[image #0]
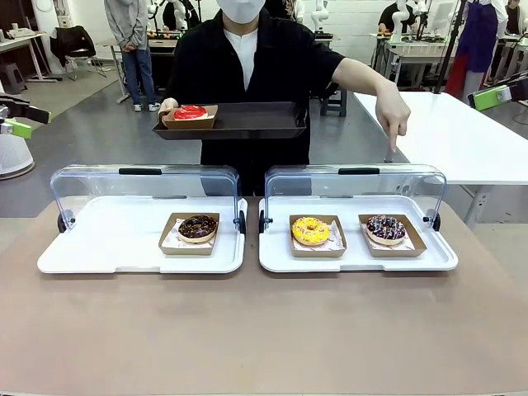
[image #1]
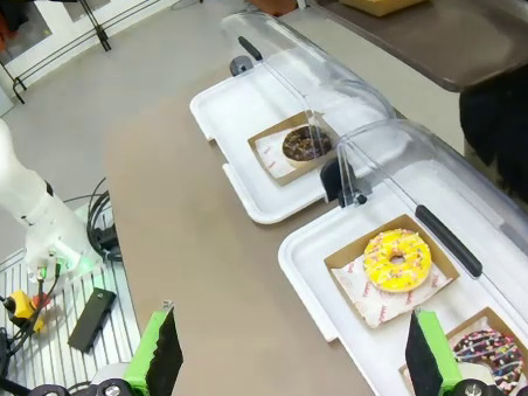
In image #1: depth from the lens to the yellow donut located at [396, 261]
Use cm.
roughly 57.0cm
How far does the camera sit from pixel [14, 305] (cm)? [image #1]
roughly 84.6cm
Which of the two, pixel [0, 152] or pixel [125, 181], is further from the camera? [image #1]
pixel [125, 181]
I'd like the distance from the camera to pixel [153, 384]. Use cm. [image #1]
roughly 10.8cm
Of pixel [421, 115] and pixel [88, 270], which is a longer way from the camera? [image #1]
pixel [421, 115]
